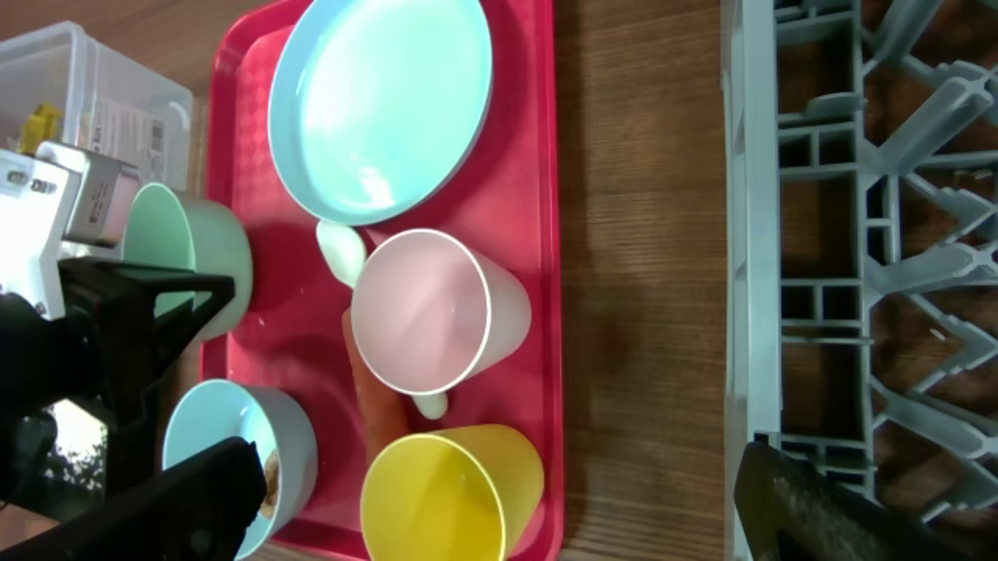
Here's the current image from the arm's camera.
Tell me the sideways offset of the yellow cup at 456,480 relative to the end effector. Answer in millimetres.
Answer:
Left 23 mm.
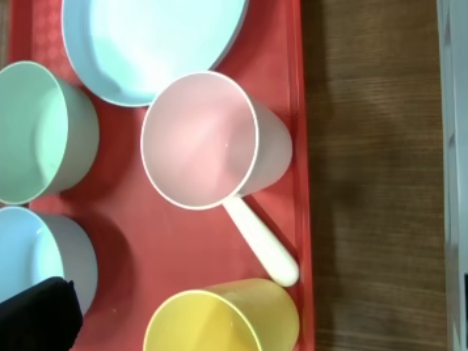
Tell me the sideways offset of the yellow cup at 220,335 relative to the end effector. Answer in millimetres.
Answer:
Left 37 mm.
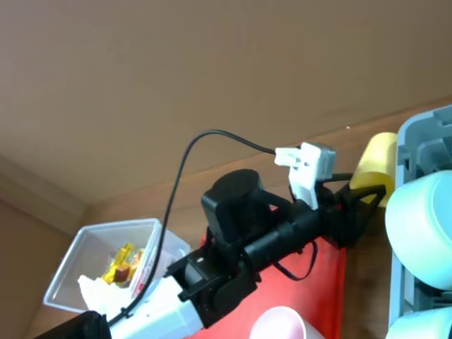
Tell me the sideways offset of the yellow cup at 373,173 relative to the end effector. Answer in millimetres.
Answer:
Right 126 mm.
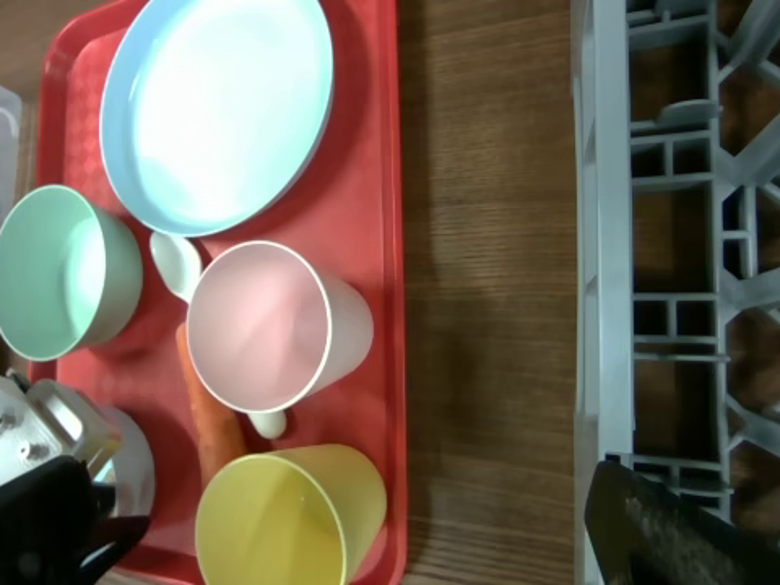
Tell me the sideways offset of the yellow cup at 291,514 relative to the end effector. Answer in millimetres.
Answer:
Left 25 mm.
